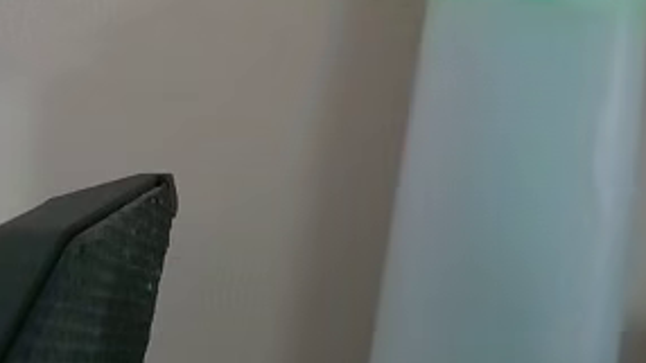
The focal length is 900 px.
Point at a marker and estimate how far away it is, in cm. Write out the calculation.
Pixel: (518, 289)
Edge pixels: (397, 194), (629, 217)
Size in the image = √((629 - 397)² + (217 - 194)²) = 233 px
Real size ≈ 2.3 cm
Distance from the camera = focal length · real size / size in the image = 900 · 2.3 / 233 = 8.9 cm
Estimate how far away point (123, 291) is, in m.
0.085
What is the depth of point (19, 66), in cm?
11.8
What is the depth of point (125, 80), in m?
0.115
